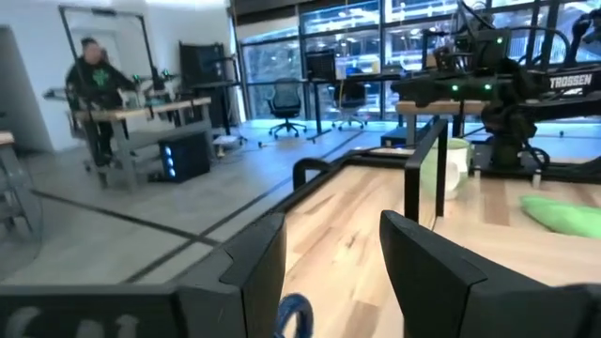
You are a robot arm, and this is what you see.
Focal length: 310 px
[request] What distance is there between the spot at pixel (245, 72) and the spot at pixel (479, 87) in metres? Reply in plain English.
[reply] They're about 5.31 m apart.
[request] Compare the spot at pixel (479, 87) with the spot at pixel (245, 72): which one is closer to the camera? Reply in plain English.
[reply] The closer one is the spot at pixel (479, 87).
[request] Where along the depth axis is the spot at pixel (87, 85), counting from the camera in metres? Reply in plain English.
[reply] That's 3.28 m.
